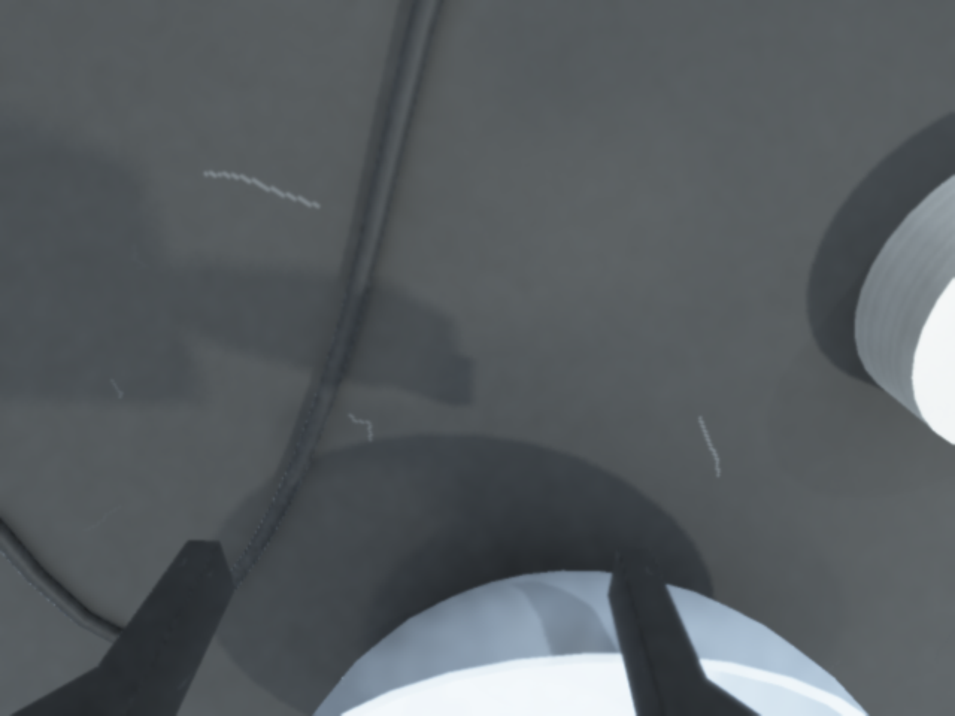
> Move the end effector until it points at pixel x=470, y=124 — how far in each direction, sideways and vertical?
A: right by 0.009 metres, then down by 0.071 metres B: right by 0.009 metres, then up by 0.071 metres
B
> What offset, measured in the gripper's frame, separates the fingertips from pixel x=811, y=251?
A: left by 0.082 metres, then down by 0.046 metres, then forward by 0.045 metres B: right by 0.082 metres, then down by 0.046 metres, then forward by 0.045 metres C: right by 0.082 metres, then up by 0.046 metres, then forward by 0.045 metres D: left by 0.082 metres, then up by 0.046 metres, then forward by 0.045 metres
C
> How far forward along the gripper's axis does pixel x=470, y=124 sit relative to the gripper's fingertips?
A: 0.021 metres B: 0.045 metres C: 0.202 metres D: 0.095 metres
B
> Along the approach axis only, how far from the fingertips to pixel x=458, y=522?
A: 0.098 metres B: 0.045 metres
B
